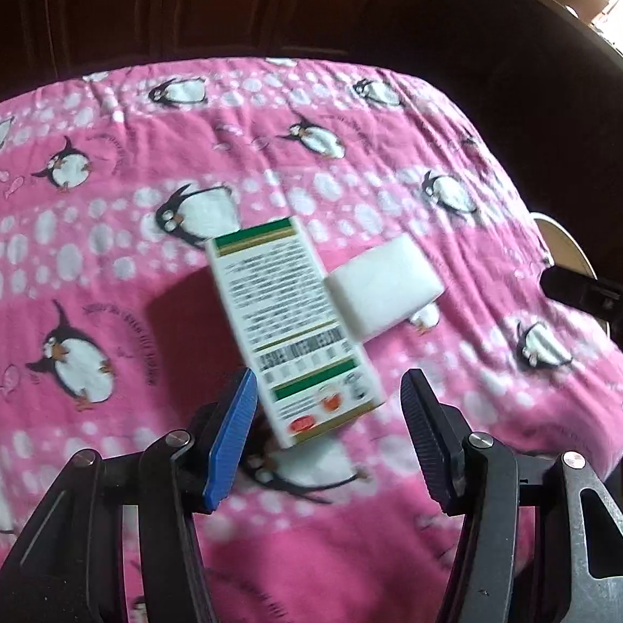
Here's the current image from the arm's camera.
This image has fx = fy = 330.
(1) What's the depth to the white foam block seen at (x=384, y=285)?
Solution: 6.4 inches
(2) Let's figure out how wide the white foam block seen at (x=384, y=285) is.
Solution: 1.6 inches
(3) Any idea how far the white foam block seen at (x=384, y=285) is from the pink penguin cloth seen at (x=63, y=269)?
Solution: 7.1 inches
